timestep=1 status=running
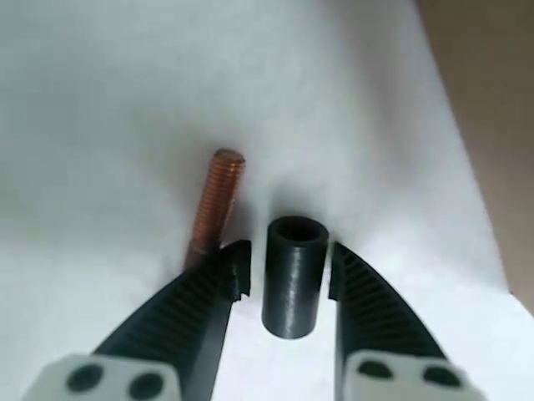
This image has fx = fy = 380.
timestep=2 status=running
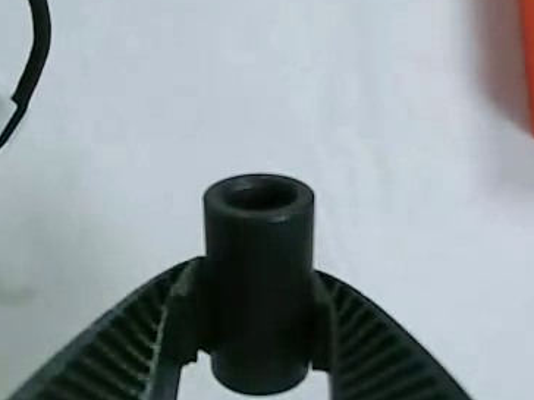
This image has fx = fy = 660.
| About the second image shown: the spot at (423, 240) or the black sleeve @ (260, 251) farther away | the spot at (423, 240) |
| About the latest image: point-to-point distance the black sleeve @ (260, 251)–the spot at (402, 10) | 0.17 m |
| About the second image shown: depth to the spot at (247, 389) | 0.13 m |
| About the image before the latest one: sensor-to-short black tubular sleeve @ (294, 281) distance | 0.12 m |
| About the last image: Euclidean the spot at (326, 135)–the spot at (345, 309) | 0.12 m |
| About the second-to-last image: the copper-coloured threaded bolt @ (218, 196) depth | 0.11 m |
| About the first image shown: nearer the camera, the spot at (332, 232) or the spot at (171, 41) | the spot at (171, 41) |
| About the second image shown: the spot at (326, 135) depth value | 0.23 m |
